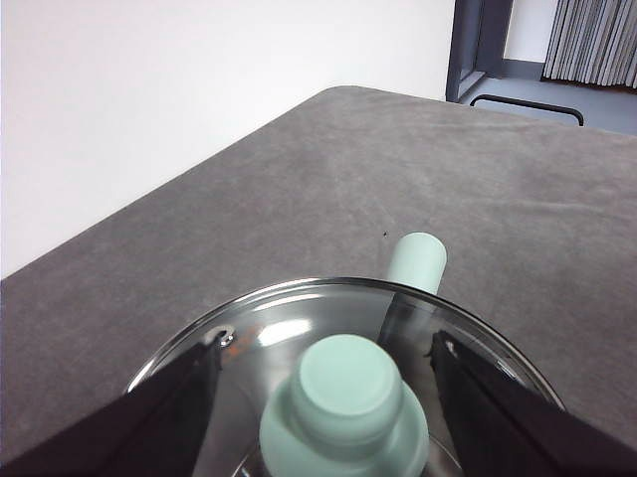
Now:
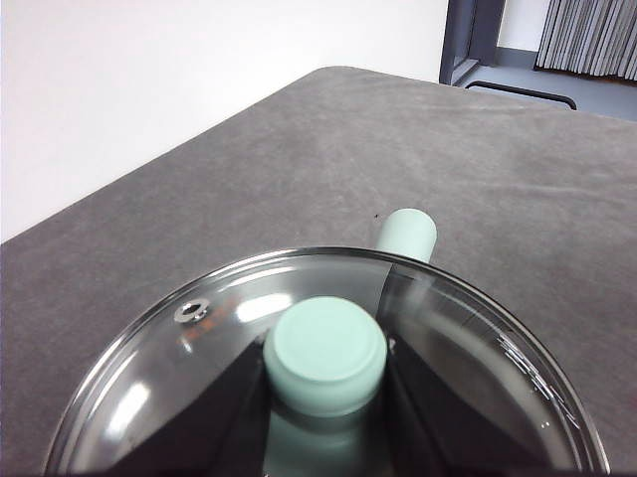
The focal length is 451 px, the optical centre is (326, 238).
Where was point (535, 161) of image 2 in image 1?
[541, 177]
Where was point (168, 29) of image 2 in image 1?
[183, 57]
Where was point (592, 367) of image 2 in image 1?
[599, 382]
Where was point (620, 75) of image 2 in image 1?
[628, 84]
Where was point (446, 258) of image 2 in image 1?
[454, 276]
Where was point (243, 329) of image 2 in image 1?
[265, 353]
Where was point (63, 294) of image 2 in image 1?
[85, 314]
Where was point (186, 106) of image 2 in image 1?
[200, 129]
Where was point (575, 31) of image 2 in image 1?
[582, 42]
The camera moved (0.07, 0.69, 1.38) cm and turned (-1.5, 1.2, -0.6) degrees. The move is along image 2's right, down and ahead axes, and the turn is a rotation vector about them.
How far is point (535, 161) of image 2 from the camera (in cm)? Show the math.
Match in image 1: (541, 177)
Lens distortion: small
With the camera's turn undone = (541, 177) rotated by (1.5, -1.2, 0.6) degrees = (531, 168)
Shift in y = 168 - 161 = 7 px, too small to triangulate
Depth ≈ 54.1 cm
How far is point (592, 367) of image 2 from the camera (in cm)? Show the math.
Match in image 1: (599, 382)
Lens distortion: small
With the camera's turn undone = (599, 382) rotated by (1.5, -1.2, 0.6) degrees = (583, 370)
Shift in x = 583 - 592 = -9 px, too small to triangulate
Depth ≈ 32.1 cm
